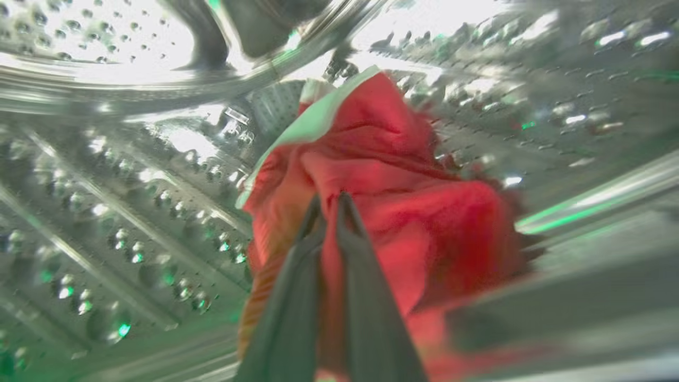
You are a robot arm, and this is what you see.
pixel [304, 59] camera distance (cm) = 30.7
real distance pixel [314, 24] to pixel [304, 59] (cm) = 3.9
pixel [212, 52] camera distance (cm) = 28.3
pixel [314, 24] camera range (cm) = 29.0
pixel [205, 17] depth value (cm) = 25.7
